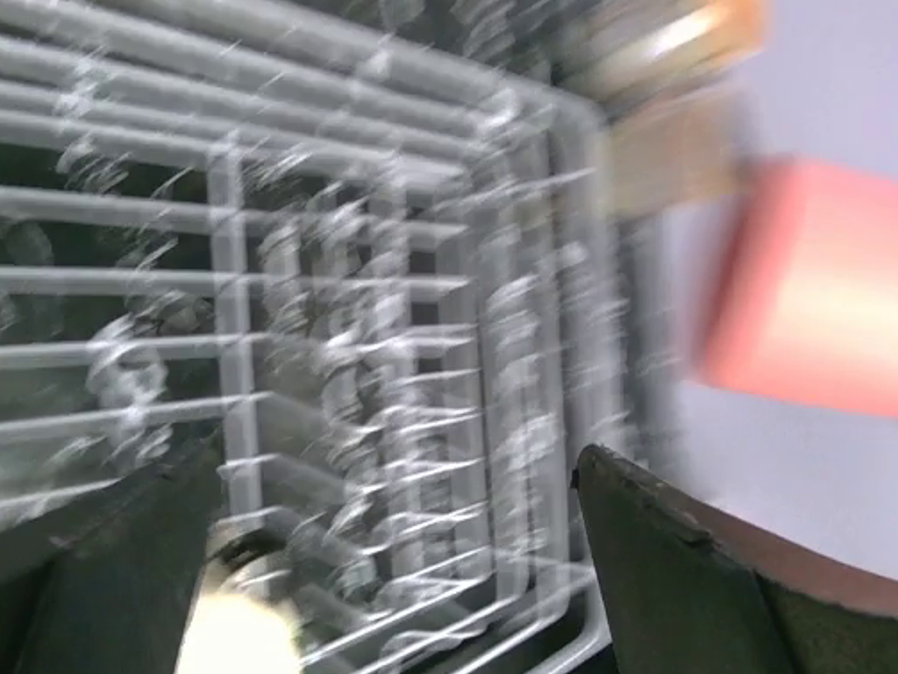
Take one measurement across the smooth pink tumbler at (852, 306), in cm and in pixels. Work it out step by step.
Actual span ≈ 7.0 cm
Endpoints: (833, 407), (877, 176)
Span in the image = √((877 - 833)² + (407 - 176)²) = 235 px
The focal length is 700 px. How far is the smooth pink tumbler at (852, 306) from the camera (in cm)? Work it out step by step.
Depth = focal length · actual span / span in the image = 700 · 7.0 / 235 = 20.9 cm
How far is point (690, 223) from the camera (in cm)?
74.6
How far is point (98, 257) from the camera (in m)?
0.316
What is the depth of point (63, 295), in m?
0.305
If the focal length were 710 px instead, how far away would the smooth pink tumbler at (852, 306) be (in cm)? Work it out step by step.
Depth = focal length · actual span / span in the image = 710 · 7.0 / 235 = 21.1 cm
